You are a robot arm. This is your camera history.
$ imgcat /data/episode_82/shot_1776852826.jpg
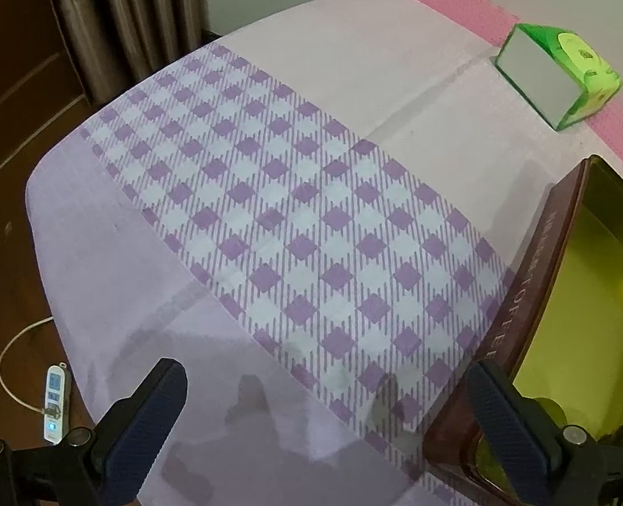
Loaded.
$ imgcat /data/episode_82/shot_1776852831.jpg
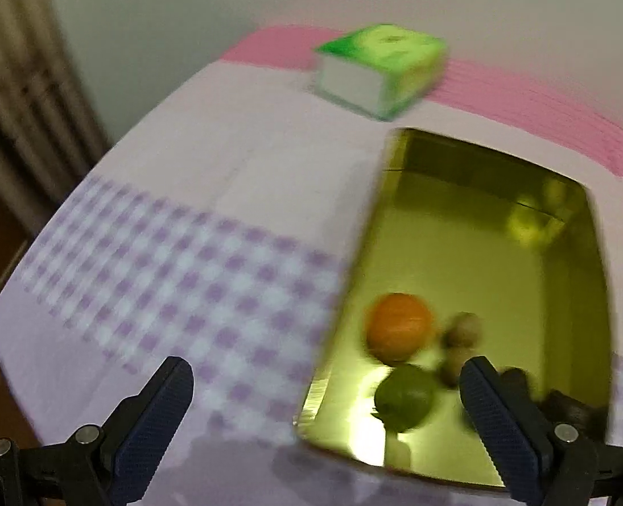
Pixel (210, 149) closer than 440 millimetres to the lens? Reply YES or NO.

YES

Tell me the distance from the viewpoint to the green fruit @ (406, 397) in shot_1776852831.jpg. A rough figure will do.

~163 millimetres

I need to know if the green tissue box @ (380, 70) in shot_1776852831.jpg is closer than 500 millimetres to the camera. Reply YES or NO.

YES

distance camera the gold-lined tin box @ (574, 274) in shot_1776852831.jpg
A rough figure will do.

~223 millimetres

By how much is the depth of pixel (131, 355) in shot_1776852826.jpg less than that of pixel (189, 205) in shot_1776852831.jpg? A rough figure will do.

124 millimetres

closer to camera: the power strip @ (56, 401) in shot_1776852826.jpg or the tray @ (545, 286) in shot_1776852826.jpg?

the tray

